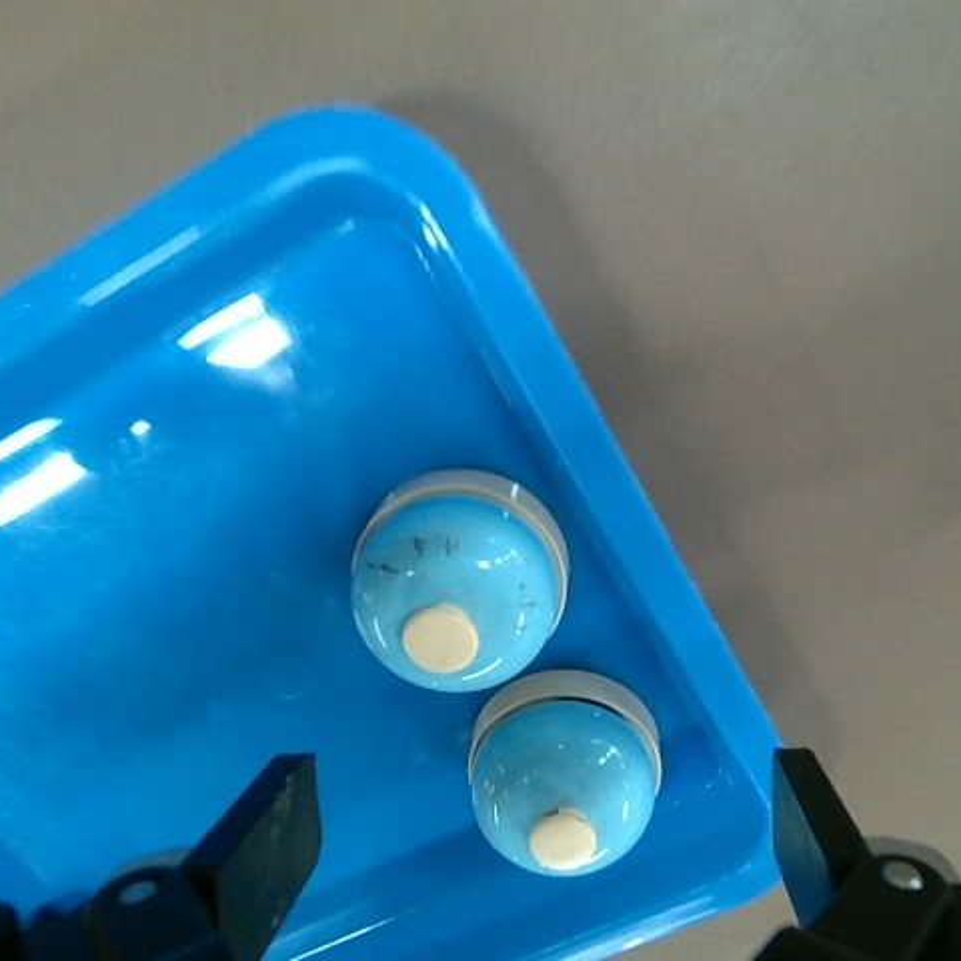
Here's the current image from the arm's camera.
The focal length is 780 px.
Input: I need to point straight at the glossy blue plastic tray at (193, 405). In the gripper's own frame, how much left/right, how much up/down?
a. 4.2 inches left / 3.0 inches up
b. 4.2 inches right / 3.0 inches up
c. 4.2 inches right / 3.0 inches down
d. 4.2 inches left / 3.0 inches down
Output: a.
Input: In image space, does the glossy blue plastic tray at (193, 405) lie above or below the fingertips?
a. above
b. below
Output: a.
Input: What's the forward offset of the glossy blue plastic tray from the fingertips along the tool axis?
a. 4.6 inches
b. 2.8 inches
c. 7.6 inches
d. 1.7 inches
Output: b.
